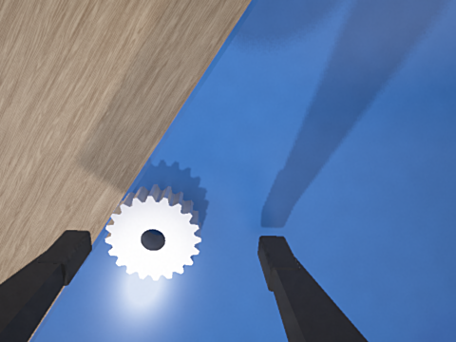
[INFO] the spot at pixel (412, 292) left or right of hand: right
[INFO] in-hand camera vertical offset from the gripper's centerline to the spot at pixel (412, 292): 1.2in down
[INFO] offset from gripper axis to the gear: 0.4in left / 0.0in down
